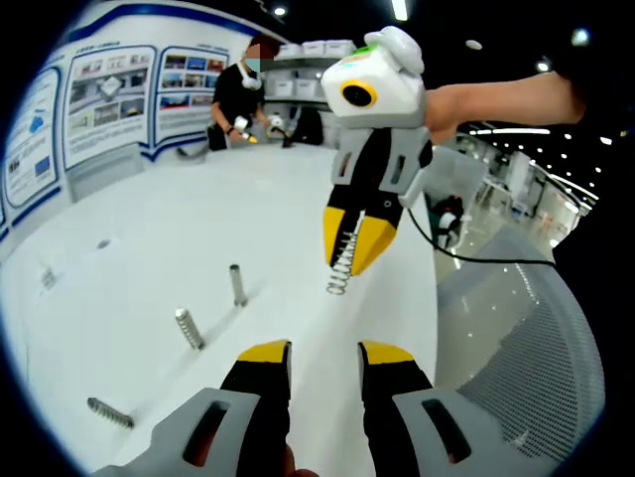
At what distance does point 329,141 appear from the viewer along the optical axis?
2.158 m

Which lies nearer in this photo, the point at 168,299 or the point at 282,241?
the point at 168,299

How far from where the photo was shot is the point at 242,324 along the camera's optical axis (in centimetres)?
21.1

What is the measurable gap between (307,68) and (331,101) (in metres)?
2.822

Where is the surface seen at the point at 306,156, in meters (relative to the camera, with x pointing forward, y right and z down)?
(1.106, -0.084, -0.482)

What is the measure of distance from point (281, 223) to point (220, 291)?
0.205 meters

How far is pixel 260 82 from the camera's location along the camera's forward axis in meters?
1.150

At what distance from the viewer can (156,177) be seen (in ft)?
2.014

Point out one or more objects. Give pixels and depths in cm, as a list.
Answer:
- bare pin [236,284]: 21.2 cm

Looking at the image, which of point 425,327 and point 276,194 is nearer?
point 425,327

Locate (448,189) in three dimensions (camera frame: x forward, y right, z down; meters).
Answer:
(1.025, 0.734, -0.309)

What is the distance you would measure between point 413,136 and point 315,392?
9.19 inches

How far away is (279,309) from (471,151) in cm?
618.3

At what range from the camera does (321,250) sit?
1.162 feet

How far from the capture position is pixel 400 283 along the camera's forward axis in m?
0.306

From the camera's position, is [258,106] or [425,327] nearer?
[425,327]

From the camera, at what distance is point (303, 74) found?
2.569 metres

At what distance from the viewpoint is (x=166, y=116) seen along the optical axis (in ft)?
4.548
